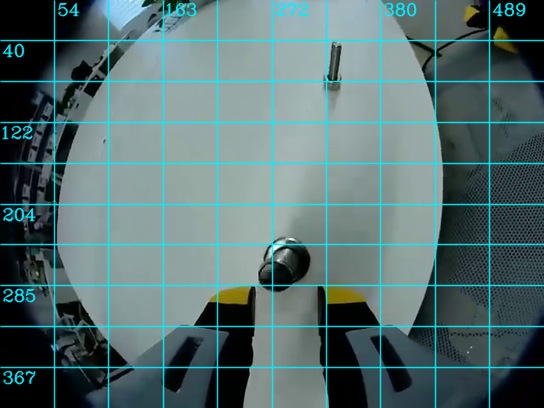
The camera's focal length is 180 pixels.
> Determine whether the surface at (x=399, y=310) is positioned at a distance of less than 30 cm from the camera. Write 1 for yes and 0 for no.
1
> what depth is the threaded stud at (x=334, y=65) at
13.6 cm
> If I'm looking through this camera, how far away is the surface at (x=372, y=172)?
15.9 cm
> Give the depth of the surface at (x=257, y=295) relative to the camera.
16.0 cm
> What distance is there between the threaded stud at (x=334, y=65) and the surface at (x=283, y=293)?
23.4 cm
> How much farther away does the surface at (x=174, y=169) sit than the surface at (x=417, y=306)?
5.2 cm
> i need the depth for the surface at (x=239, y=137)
18.0 cm
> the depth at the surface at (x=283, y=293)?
15.7 cm
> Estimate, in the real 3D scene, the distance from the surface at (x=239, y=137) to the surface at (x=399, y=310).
25.7 cm
